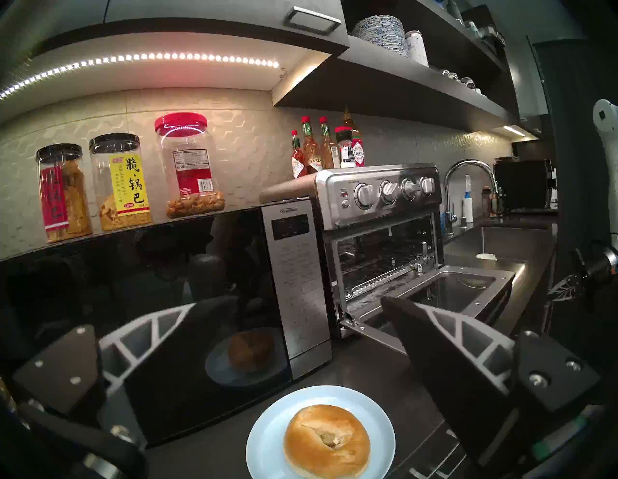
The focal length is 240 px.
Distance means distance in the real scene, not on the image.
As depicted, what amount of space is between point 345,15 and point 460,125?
92.6cm

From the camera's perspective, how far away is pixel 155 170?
570 millimetres

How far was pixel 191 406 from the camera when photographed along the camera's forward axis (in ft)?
0.945

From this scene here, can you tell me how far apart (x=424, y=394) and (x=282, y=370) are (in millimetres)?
221

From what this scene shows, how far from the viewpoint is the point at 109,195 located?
36.8cm

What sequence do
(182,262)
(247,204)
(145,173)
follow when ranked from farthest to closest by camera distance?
(247,204) → (145,173) → (182,262)

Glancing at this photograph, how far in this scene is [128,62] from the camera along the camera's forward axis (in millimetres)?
390

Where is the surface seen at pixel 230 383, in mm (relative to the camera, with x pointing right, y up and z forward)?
(-111, -211, 317)

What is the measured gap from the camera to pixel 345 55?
1.642ft

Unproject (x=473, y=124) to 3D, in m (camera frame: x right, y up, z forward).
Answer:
(0.988, 0.673, 1.243)

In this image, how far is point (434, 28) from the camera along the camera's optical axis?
0.834 m

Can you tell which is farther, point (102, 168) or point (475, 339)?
point (102, 168)

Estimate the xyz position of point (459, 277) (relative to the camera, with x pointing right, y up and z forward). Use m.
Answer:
(0.377, -0.098, 0.550)

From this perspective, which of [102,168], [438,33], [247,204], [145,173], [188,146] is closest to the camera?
[102,168]

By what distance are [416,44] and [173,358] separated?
3.618 ft

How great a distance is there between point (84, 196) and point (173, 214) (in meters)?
0.178

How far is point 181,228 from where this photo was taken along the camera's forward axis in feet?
0.889

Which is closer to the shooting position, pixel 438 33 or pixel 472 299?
pixel 472 299

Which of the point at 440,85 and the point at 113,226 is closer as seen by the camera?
the point at 113,226

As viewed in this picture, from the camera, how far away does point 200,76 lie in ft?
1.793

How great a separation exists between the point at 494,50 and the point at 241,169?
1.746 m

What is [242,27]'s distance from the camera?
341mm

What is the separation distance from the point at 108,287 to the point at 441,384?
0.311 m
